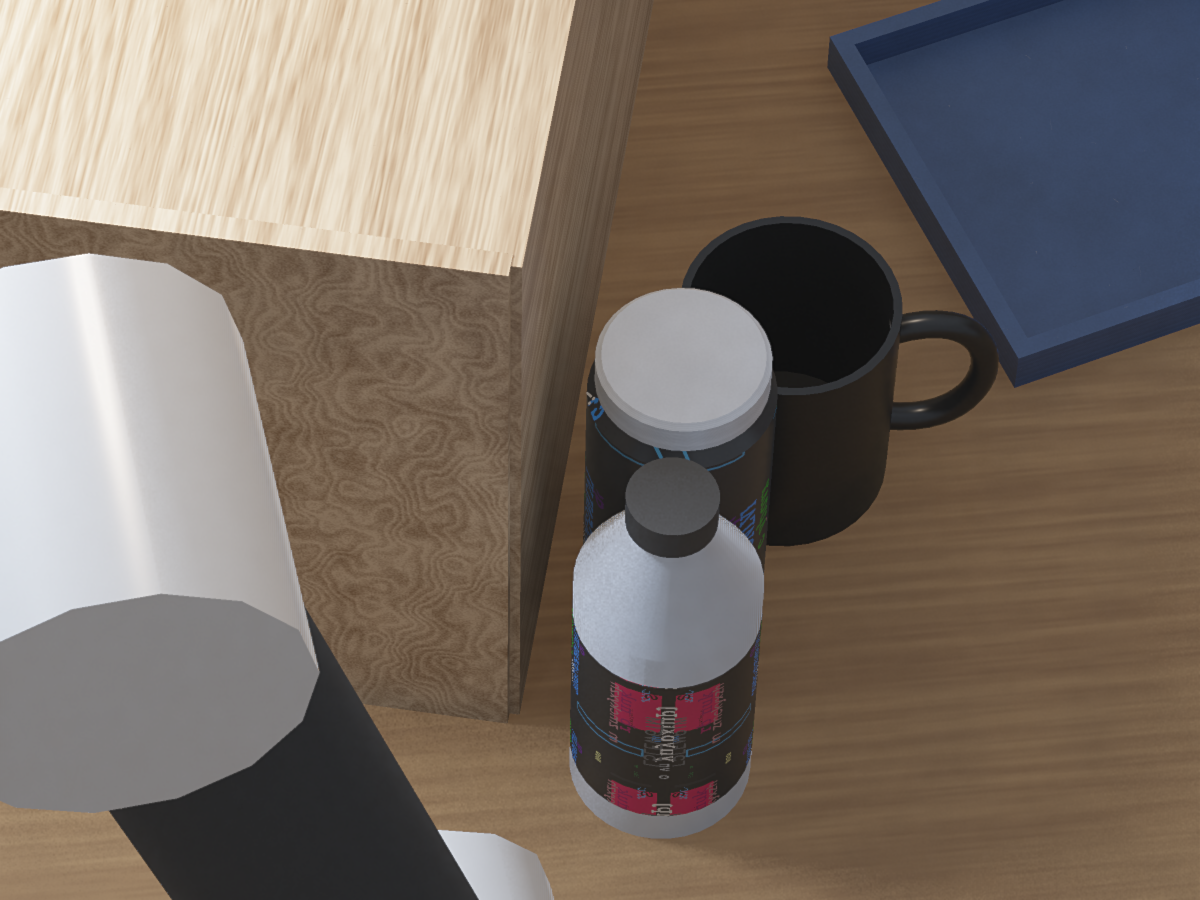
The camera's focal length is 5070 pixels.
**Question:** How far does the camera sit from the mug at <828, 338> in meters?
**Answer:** 1.80 m

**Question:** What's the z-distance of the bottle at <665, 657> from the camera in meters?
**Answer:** 1.63 m

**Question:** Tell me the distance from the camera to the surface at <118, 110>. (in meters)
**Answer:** 1.57 m

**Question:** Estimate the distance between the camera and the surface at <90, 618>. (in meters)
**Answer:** 1.21 m

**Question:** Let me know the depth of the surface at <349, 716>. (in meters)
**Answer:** 1.35 m

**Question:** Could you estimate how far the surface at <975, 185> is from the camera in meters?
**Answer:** 1.88 m

